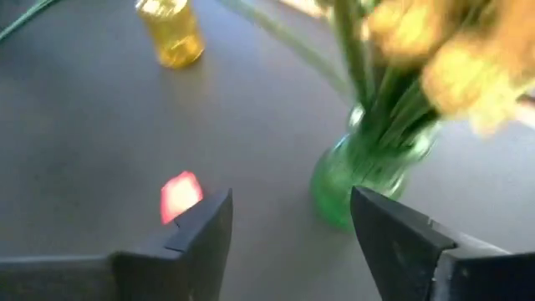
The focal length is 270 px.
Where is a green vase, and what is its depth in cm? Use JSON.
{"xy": [359, 170], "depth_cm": 18.7}
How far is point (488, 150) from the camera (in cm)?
30.4
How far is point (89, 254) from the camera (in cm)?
26.2
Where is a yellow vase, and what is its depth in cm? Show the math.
Position in the image: (170, 33)
Edge pixels: (152, 37), (197, 21)
Size in pixels = √((197 - 152)² + (37 - 21)²) = 48 px
True size ≈ 5.8 cm
Depth = focal length · true size / size in pixels = 270 · 5.8 / 48 = 32.6 cm
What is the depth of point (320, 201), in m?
0.254
